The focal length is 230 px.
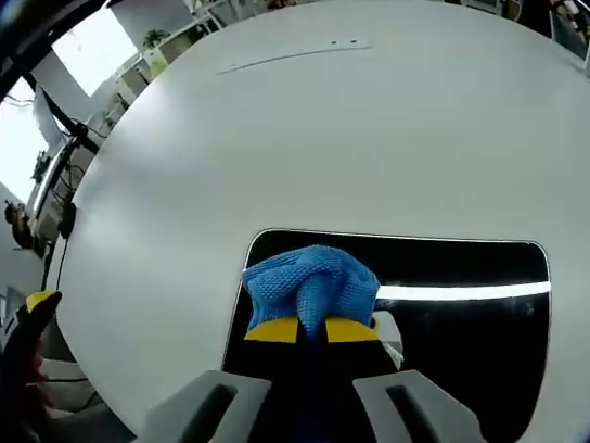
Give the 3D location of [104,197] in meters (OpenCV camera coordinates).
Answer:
(-0.351, -0.042, 0.309)

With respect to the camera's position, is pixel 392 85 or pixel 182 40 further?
pixel 182 40

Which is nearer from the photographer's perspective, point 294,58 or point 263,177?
point 263,177

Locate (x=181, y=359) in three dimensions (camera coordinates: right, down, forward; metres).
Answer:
(-0.095, 0.117, 0.148)

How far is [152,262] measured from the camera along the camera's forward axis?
201 millimetres

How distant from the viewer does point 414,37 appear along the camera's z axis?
27.3 cm

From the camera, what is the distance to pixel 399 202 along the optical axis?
156 mm

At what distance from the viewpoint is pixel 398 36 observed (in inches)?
11.15

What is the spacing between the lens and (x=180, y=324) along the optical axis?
0.535 ft

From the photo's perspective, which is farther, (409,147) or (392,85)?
(392,85)

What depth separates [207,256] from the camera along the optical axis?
0.184 meters

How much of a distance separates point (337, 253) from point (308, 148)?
4.89 inches

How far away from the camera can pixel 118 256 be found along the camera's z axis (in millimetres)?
224

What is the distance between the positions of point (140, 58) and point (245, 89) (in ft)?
14.821

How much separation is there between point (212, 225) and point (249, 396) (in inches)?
6.52

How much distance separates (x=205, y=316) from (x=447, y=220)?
0.197 m

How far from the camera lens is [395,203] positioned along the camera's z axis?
0.514 ft

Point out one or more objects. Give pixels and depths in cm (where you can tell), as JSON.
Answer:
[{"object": "bunched blue cloth", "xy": [308, 282], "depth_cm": 10.5}, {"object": "round white tabletop", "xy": [353, 114], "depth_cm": 21.0}, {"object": "mirror", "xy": [459, 320]}]
